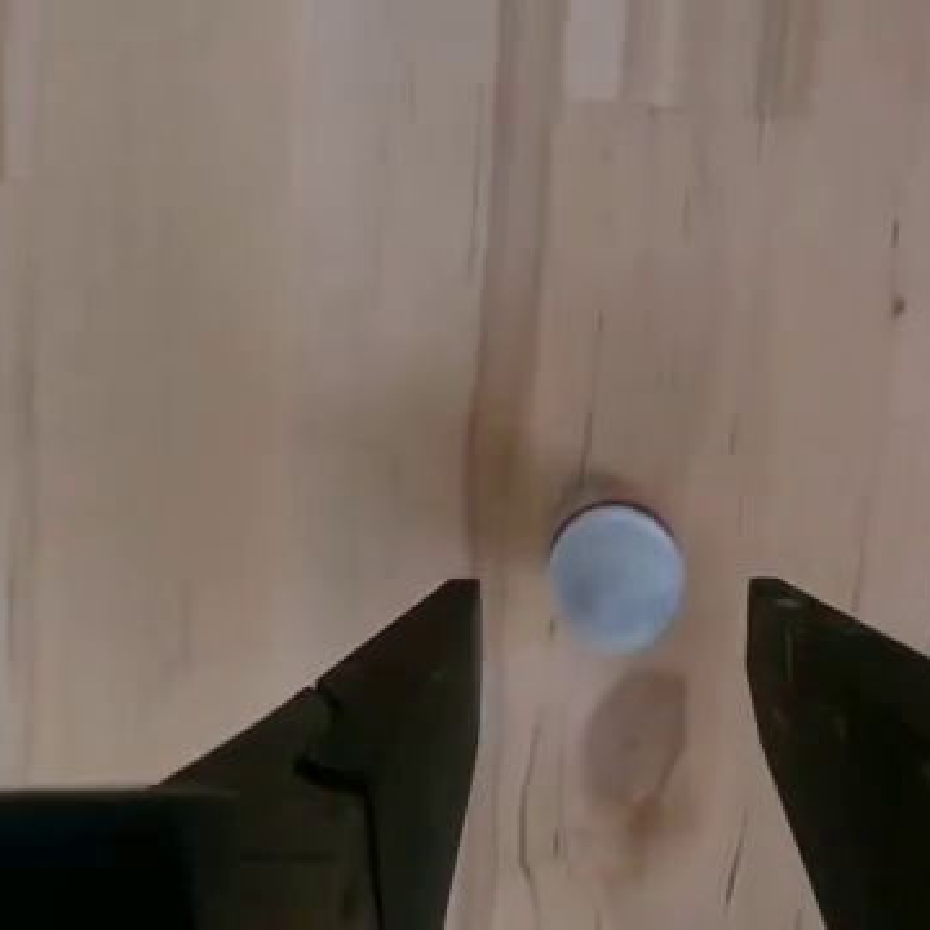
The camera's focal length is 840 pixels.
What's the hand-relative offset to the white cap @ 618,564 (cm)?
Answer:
left: 0.1, up: 0.7 and back: 0.1
